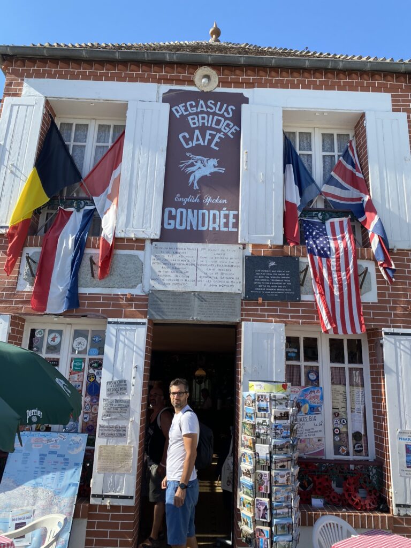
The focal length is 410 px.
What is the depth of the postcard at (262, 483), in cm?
476.2
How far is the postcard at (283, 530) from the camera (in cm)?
464.5
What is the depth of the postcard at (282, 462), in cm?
479.3
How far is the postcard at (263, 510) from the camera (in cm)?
469.1
